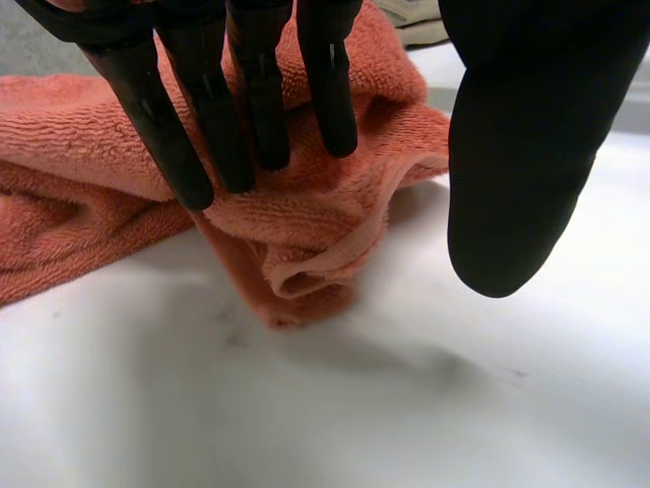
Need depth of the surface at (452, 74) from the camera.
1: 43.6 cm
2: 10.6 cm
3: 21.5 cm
1
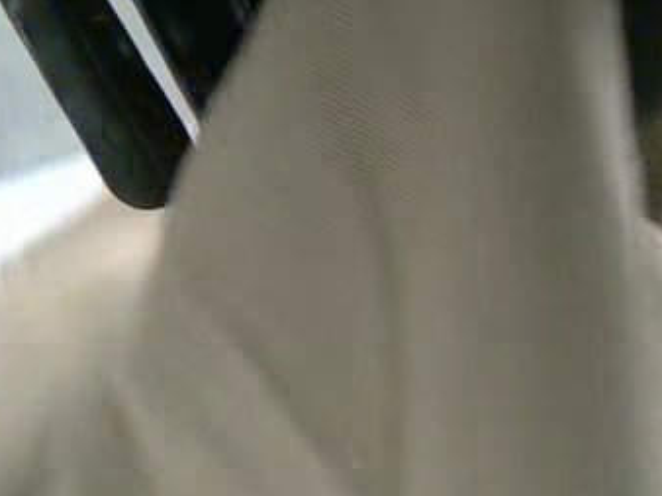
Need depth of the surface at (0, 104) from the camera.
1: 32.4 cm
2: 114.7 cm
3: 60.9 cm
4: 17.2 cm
3
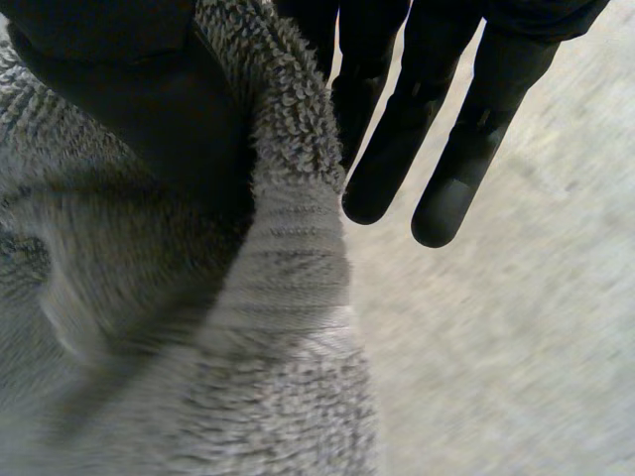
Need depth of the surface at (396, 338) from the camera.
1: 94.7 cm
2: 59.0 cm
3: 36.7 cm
2
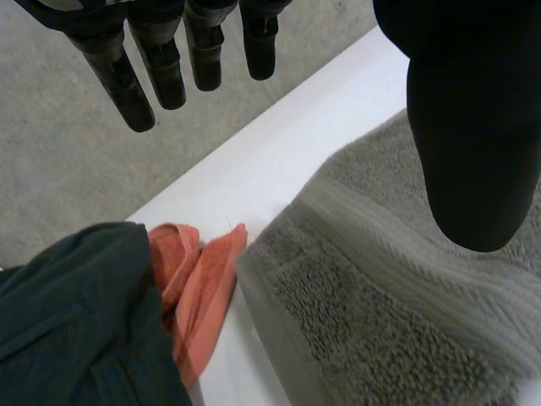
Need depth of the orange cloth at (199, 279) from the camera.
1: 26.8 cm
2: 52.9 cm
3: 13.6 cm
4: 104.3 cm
1
